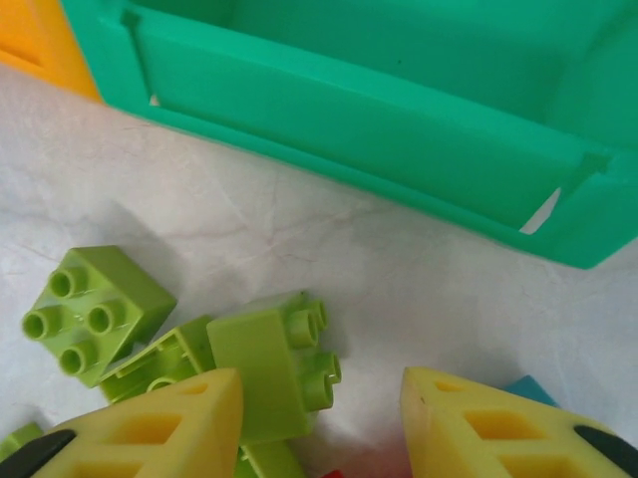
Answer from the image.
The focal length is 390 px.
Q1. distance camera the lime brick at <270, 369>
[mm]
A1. 93

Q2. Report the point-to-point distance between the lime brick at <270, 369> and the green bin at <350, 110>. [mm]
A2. 61

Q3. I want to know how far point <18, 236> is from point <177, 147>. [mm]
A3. 73

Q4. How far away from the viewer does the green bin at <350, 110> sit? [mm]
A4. 75

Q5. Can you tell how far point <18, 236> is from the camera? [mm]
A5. 145

